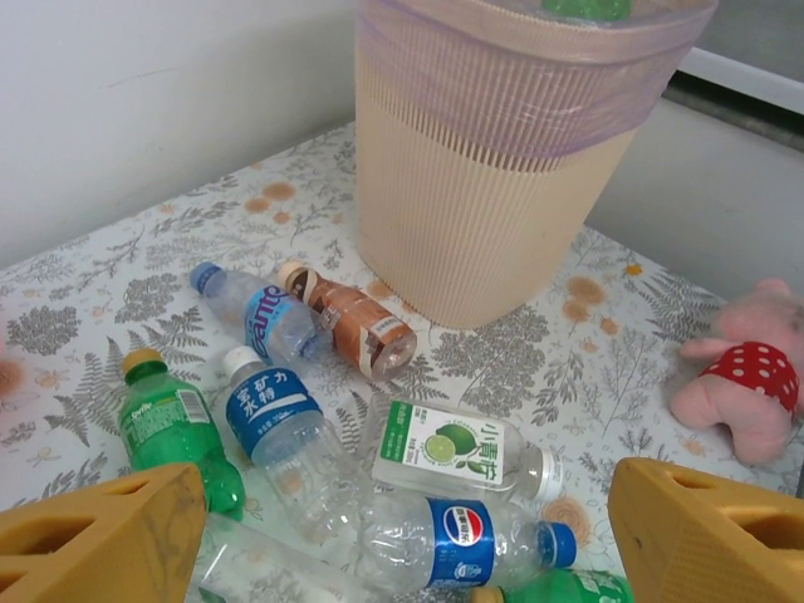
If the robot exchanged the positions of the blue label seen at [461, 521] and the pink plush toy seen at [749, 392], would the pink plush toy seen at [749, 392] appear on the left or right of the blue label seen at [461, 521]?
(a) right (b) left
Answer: b
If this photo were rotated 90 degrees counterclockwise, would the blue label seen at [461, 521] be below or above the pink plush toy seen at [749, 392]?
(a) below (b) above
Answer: a
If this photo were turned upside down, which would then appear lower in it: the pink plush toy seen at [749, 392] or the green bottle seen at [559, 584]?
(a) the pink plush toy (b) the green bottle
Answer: a
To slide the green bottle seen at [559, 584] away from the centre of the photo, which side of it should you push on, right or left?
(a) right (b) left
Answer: b
